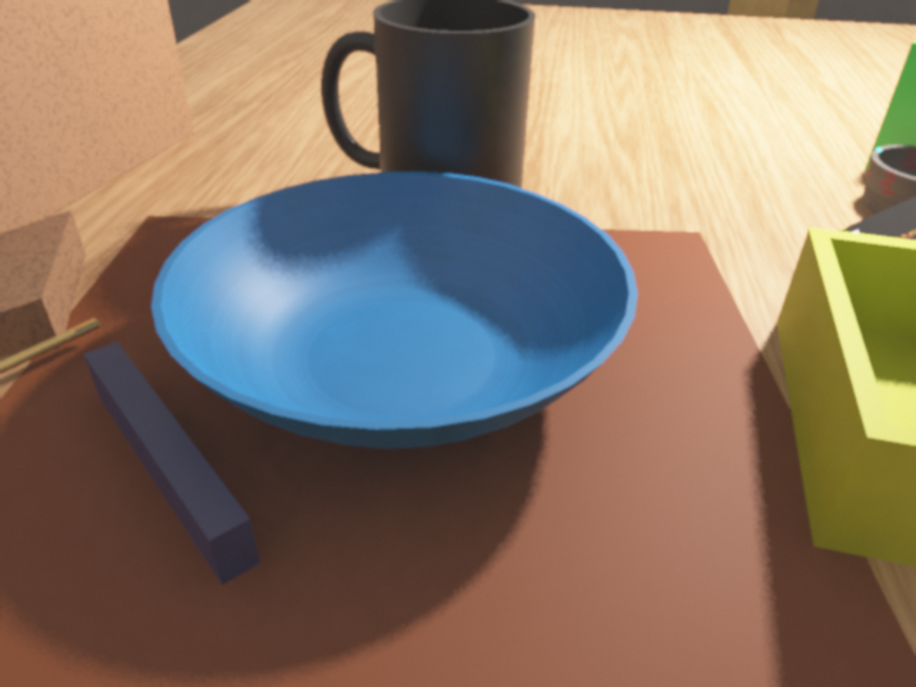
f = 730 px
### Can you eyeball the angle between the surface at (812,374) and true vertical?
Approx. 0 degrees.

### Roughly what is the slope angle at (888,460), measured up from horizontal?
Approx. 90 degrees.

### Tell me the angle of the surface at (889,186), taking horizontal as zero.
Approx. 83 degrees.

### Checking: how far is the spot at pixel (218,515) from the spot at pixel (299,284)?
Approx. 13.6 centimeters.

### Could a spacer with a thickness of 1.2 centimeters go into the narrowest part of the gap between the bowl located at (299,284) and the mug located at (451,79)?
No.

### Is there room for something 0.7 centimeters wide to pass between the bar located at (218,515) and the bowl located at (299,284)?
Yes.

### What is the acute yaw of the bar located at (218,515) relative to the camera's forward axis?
Approx. 40 degrees.

